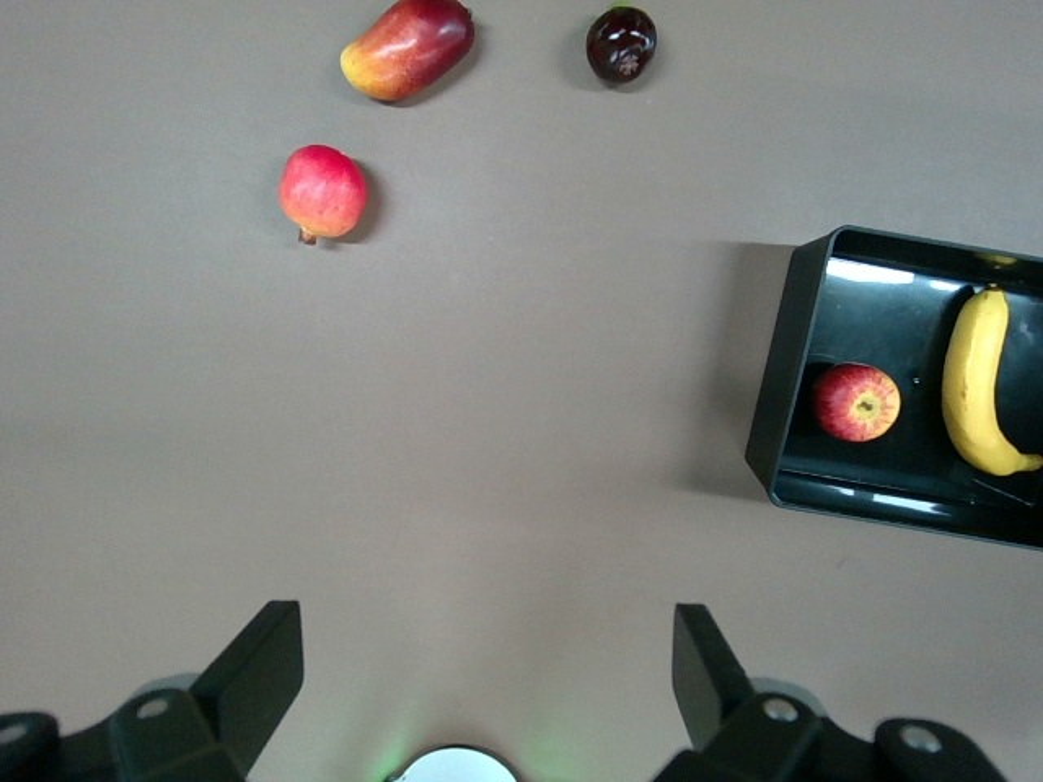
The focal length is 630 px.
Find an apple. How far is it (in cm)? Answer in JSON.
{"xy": [856, 404], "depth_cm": 56.3}
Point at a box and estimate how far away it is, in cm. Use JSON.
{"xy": [779, 391], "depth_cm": 57.2}
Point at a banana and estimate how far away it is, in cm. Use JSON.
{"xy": [975, 383], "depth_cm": 57.9}
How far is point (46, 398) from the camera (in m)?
0.65
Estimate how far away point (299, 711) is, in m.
0.71
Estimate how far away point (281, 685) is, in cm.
14.0
